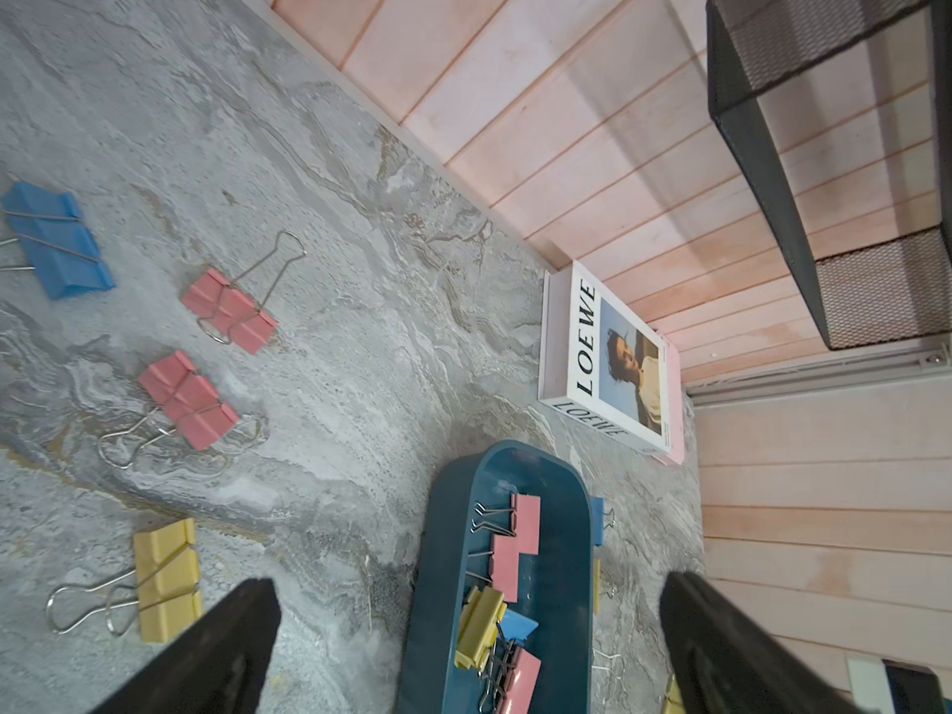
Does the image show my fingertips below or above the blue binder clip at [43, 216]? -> below
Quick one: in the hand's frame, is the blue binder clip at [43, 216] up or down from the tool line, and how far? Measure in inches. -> up: 2.2 in
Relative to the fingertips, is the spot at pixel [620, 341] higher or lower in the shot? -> higher
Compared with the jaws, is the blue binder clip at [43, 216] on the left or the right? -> left
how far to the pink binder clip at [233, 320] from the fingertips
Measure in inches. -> 8.8 in
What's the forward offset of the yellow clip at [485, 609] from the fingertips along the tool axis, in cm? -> 14.4 cm
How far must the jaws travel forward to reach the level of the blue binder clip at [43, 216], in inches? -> 5.7 in
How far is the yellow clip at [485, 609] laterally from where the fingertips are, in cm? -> right: 1.4 cm
